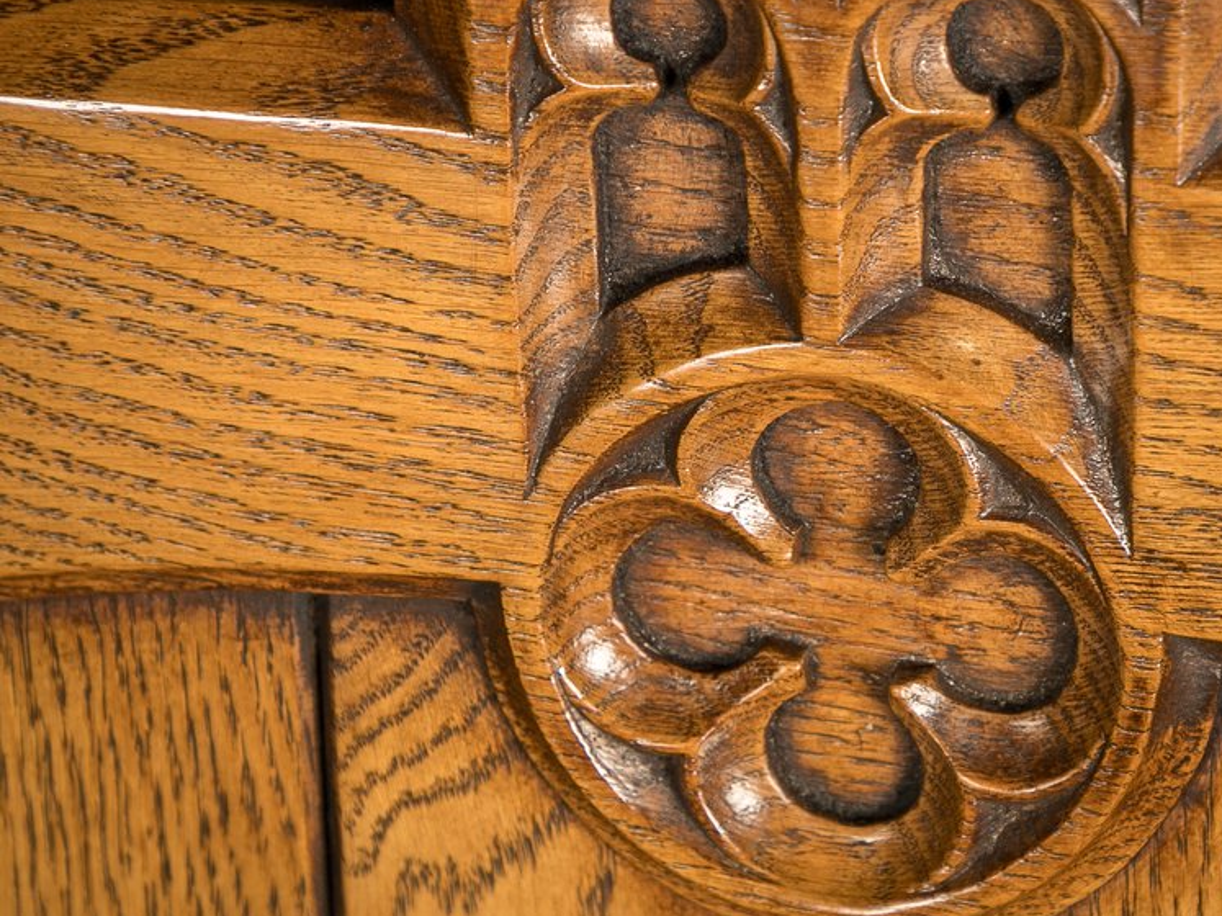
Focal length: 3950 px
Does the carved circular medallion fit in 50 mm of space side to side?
No

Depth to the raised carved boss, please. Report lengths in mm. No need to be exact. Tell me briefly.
Depth: 604 mm.

